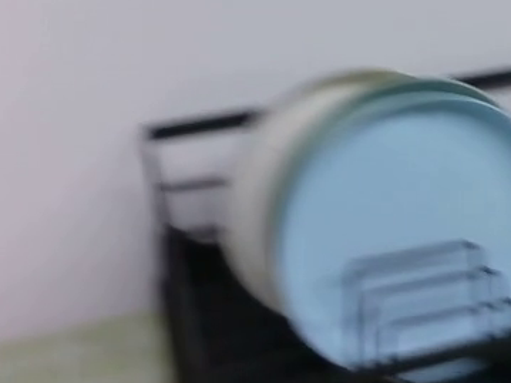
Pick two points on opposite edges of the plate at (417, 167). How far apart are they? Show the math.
Actual size ≈ 18.1 cm
Edges: (383, 88), (446, 347)
Apparent size = sqrt((446 - 383)^2 + (347 - 88)^2) = 267 px
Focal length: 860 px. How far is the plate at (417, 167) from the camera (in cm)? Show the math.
Distance from the camera = focal length * actual size / apparent size = 860 * 18.1 / 267 = 58.3 cm
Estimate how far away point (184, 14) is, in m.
0.62
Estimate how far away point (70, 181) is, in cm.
63.7
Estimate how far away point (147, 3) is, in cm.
60.6
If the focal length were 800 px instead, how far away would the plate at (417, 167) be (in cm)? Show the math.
Distance from the camera = focal length * actual size / apparent size = 800 * 18.1 / 267 = 54.2 cm
